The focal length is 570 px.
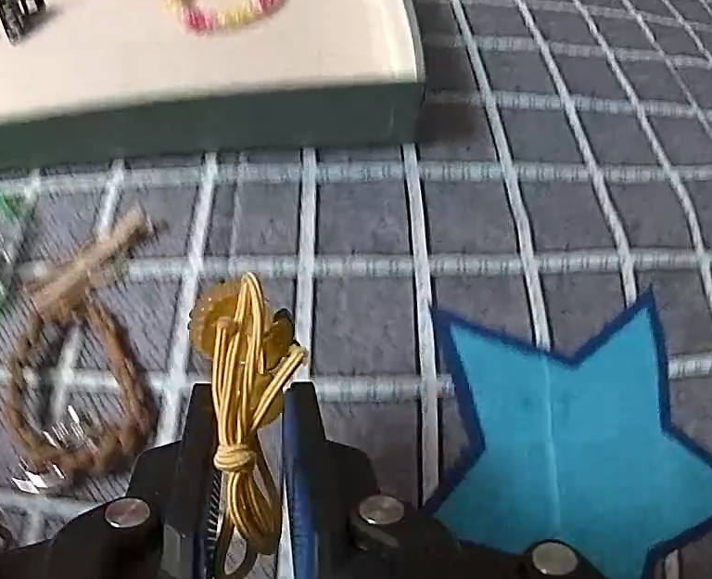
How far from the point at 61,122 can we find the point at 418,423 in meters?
0.170

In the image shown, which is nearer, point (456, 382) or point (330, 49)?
point (456, 382)

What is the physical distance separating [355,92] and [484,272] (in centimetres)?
7.8

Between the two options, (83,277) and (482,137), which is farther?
(482,137)

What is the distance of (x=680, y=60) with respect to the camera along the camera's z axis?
0.270m

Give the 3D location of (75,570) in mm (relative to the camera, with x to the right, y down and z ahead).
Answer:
(-33, 36, 59)

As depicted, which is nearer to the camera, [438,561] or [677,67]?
[438,561]

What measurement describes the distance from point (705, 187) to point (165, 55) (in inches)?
10.35

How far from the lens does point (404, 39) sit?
0.760ft

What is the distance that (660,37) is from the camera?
28.1cm

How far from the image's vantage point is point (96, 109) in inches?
7.43

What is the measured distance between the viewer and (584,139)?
0.231 m

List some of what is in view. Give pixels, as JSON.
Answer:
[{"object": "yellow elastic hair tie", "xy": [240, 415]}]

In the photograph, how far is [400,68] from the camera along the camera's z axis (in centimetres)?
24.2

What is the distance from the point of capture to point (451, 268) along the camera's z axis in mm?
196

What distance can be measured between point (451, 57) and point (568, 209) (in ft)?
0.323

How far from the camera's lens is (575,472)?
0.161 m

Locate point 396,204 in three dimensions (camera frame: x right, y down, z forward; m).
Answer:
(0.015, -0.031, 0.210)
